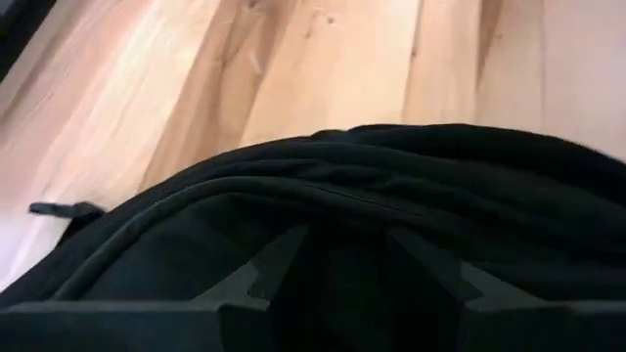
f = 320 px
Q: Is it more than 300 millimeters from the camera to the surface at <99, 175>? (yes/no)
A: no
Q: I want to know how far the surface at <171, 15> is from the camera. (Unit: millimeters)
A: 192 millimeters
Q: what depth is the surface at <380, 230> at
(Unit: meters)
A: 0.11 meters
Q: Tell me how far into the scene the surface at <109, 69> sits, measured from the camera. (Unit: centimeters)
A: 18 centimeters
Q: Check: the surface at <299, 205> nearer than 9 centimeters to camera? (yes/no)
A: no
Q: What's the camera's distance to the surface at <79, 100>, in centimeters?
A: 17 centimeters
